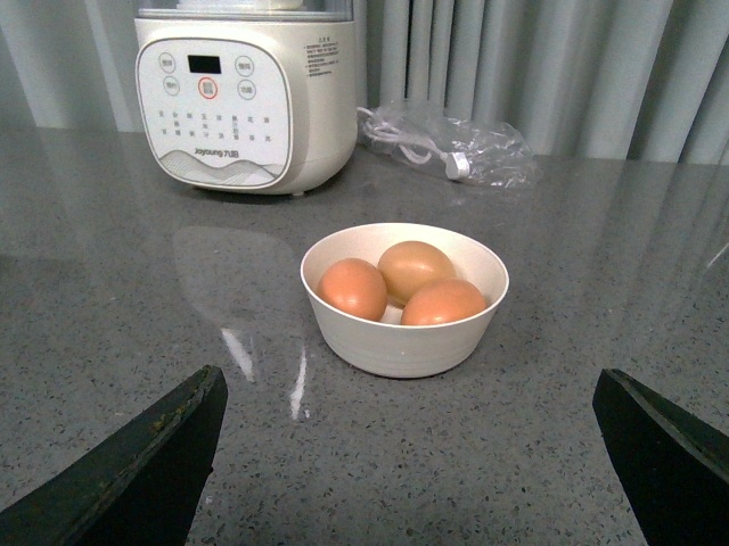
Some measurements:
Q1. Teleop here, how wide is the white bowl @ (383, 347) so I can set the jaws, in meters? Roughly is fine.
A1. My estimate is 0.10 meters.

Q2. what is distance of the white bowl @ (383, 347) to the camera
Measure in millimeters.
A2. Close to 227 millimeters.

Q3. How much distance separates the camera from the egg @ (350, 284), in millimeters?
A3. Looks like 259 millimeters.

